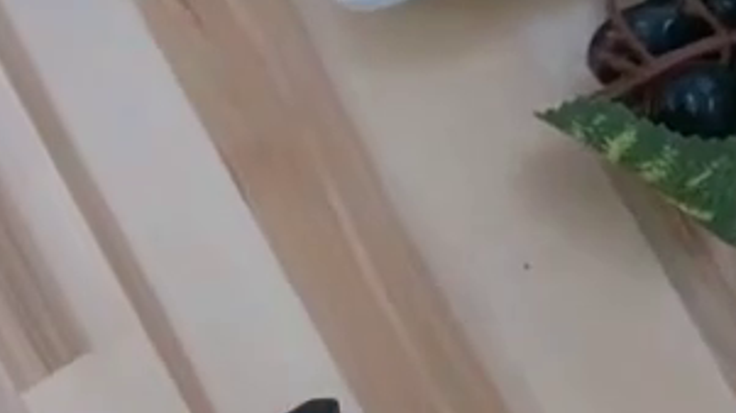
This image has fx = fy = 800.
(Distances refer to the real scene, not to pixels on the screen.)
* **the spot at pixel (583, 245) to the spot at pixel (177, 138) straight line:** 11.8 centimetres
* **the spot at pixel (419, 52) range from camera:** 22.3 centimetres
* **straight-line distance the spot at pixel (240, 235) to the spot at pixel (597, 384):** 10.7 centimetres
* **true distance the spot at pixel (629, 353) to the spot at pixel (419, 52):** 9.9 centimetres
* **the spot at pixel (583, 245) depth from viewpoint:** 20.7 centimetres
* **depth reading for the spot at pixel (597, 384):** 20.2 centimetres
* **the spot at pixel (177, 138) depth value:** 23.8 centimetres
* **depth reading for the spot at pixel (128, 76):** 24.4 centimetres
